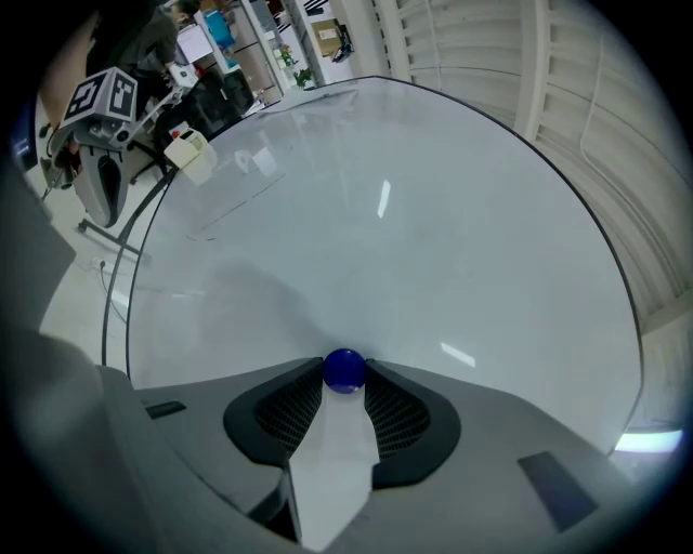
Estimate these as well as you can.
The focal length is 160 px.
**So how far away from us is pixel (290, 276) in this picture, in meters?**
0.145 m

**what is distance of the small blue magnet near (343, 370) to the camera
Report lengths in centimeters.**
9.7 cm

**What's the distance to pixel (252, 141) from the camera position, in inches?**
11.6 in

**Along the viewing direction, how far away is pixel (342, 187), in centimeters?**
17.4 cm

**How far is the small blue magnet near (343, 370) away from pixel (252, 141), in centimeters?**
48.6 cm

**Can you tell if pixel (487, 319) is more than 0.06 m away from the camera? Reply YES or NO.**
YES

